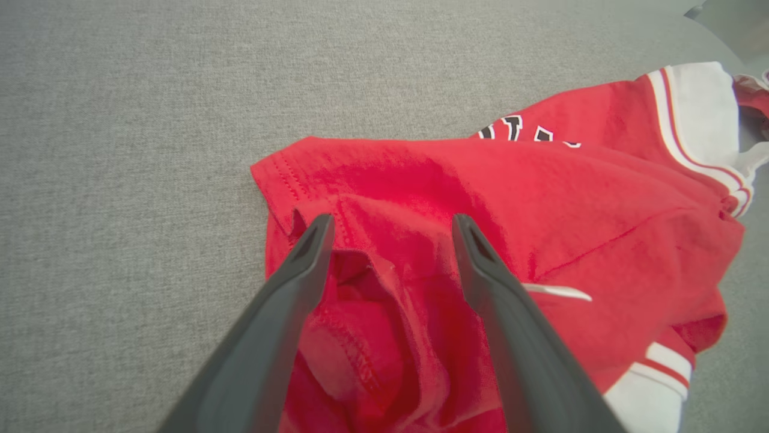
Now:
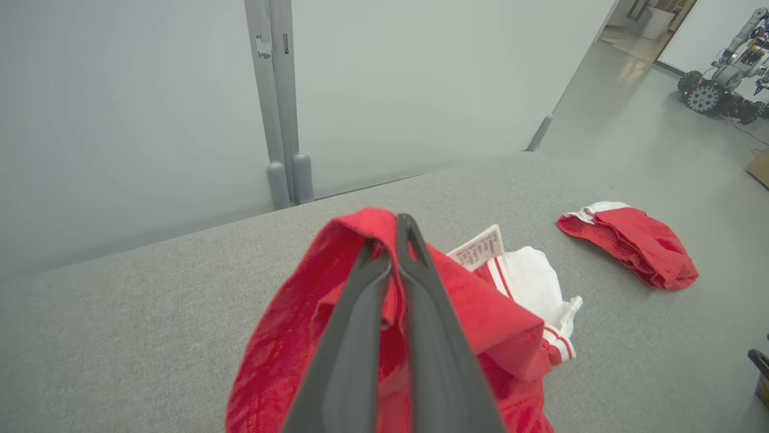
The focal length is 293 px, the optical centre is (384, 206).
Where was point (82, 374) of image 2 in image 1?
[92, 38]
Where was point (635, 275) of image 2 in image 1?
out of view
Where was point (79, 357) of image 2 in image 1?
[92, 22]
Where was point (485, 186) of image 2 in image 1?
[636, 19]
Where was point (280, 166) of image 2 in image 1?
out of view
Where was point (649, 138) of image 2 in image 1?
out of view
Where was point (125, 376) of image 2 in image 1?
[147, 53]
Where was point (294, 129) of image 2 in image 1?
out of view
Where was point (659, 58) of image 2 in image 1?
out of view
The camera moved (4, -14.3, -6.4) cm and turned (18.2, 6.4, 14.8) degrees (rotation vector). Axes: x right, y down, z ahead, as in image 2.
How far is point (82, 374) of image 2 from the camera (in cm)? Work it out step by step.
Match in image 1: (92, 38)
Lens distortion: too large to triangulate
Estimated depth ≈ 23.3 cm
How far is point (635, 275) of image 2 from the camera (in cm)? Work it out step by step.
Match in image 1: out of view, so can't triangulate
Estimated depth ≈ 41.1 cm
